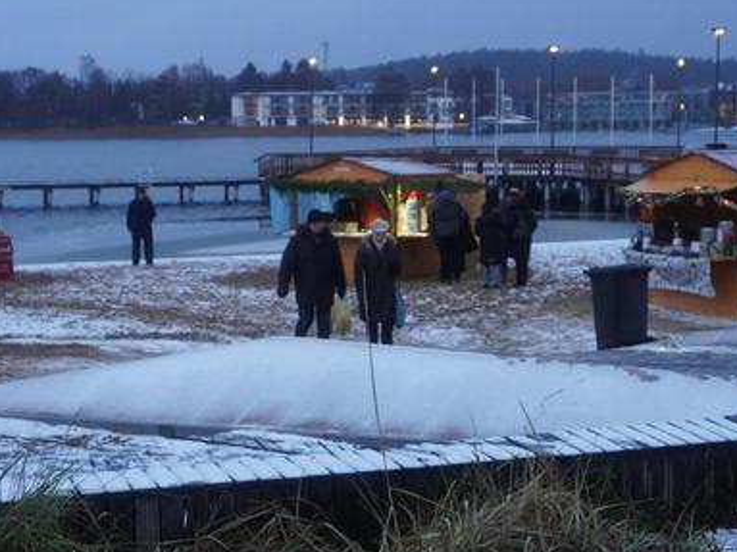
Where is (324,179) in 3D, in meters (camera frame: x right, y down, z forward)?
(-0.77, -1.67, 23.89)

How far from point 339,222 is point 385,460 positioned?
19.0 metres

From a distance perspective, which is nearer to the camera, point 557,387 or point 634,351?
point 557,387

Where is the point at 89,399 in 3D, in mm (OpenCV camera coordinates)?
(-1956, 864, 9568)

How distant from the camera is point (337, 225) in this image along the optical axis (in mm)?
23517

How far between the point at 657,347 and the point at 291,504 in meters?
7.90

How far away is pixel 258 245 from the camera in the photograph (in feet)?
104

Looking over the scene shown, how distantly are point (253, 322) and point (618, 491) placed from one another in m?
12.7

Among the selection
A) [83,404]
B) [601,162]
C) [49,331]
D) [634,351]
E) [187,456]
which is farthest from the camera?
[601,162]

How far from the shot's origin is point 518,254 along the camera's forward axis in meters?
20.8

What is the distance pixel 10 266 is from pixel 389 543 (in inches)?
773

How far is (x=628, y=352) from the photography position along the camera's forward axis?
11.4m

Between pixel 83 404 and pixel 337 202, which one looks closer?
pixel 83 404

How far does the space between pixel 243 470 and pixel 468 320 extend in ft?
42.0

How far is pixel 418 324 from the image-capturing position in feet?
56.5

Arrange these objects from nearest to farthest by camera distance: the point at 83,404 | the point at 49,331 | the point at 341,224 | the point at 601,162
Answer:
1. the point at 83,404
2. the point at 49,331
3. the point at 341,224
4. the point at 601,162

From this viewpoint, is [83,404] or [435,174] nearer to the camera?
[83,404]

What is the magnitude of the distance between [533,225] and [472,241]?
4.33ft

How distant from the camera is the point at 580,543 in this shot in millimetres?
4371

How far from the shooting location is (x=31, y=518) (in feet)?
13.3

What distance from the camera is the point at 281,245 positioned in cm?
3175

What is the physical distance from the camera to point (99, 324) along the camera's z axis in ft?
55.1

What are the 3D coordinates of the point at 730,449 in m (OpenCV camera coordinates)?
(1.36, 0.65, 5.20)
